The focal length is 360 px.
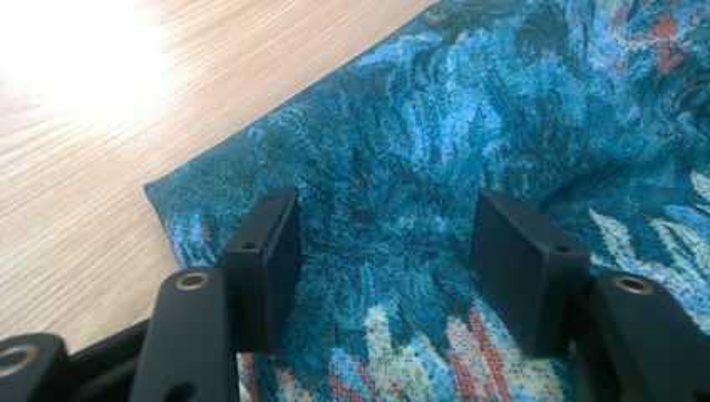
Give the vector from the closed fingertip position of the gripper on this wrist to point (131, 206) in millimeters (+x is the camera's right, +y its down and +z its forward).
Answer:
(-84, -6, 7)

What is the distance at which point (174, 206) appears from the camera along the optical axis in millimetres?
90

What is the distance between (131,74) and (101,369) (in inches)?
5.07

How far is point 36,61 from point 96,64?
2.6 cm

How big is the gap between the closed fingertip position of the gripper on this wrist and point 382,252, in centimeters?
2.3

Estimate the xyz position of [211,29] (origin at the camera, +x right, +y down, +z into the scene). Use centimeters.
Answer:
(-6.4, -7.7, 16.2)

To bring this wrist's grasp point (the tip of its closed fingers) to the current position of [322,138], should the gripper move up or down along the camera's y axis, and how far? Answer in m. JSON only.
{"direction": "up", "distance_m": 0.025}

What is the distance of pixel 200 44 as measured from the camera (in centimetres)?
15.8

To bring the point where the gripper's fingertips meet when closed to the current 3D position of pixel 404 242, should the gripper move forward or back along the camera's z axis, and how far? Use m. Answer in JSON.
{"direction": "back", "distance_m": 0.021}

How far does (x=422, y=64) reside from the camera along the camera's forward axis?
0.112 meters

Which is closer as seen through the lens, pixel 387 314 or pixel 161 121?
pixel 387 314

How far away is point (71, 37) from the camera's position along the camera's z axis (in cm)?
16.0

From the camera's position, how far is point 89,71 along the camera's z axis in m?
0.151

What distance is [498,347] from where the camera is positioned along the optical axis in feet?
0.253

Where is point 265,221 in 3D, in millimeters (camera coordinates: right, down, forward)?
(-19, 4, 77)

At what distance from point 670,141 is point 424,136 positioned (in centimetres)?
6.5

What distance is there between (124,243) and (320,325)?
0.246 feet

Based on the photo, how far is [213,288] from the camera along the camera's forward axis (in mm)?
65

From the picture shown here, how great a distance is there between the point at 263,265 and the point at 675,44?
14.0cm

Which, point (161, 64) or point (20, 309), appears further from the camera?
point (161, 64)

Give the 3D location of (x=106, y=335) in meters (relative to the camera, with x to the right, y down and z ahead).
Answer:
(-0.070, 0.038, 0.102)

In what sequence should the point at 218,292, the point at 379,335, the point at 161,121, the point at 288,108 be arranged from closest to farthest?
1. the point at 218,292
2. the point at 379,335
3. the point at 288,108
4. the point at 161,121

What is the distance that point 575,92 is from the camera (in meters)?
0.106

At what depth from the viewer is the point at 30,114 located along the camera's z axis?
139mm

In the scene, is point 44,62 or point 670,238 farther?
point 44,62

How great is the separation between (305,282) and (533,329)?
5.0cm

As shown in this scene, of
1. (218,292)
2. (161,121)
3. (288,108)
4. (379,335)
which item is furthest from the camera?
(161,121)
